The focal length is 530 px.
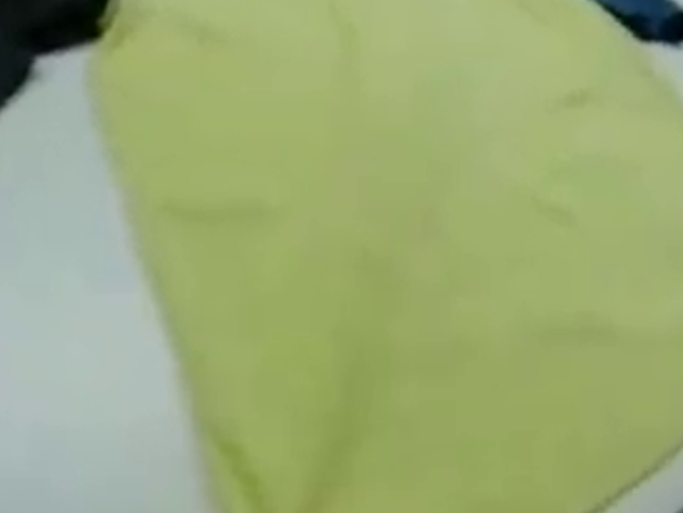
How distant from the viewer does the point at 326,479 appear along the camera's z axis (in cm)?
12.9

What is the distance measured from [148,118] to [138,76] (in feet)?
0.088

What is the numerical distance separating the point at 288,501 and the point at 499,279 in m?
0.102

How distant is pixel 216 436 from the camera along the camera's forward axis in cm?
12.9

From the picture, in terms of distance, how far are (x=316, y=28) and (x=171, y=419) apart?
18.6 centimetres

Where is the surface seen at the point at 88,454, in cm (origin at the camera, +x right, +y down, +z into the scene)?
(-6.4, 5.0, 11.8)

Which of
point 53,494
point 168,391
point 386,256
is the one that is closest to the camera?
point 53,494

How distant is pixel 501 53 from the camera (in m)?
0.262

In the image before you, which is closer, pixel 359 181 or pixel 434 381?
pixel 434 381

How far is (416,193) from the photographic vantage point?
0.190 m

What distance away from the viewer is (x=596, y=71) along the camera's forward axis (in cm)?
28.5

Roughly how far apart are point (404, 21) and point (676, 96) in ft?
0.696

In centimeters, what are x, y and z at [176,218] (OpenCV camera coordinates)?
(-5.2, -1.3, 16.3)

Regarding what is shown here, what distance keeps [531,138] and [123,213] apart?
0.173 meters

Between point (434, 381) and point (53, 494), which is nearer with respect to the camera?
point (53, 494)

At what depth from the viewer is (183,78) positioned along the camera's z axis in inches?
7.85

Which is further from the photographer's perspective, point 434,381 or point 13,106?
point 13,106

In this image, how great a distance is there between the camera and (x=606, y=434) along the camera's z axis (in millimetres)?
156

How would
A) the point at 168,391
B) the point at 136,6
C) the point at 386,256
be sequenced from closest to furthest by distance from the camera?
the point at 168,391 < the point at 386,256 < the point at 136,6

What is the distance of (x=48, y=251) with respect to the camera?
0.481 ft

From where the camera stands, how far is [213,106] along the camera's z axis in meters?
0.193

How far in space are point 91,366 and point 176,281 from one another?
3.6cm

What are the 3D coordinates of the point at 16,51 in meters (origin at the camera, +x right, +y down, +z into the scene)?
(-0.133, -0.094, 0.185)
